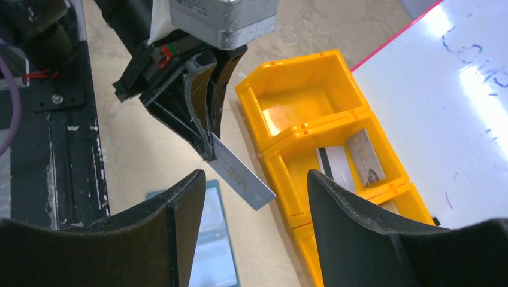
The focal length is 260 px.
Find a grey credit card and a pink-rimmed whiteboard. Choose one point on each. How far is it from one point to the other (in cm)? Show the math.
Grey credit card: at (242, 180), depth ≈ 24.4 cm
Pink-rimmed whiteboard: at (456, 78), depth ≈ 38.7 cm
Gap in the image plane ≈ 34.0 cm
Depth gap = 38.7 - 24.4 = 14.3 cm
Total distance = √(gap in the image plane² + depth gap²) = √(34.0² + 14.3²) = 36.9 cm
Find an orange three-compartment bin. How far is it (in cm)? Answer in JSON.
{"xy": [300, 78], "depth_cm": 45.9}
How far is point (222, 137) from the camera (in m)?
0.424
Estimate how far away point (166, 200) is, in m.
0.096
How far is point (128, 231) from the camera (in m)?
0.062
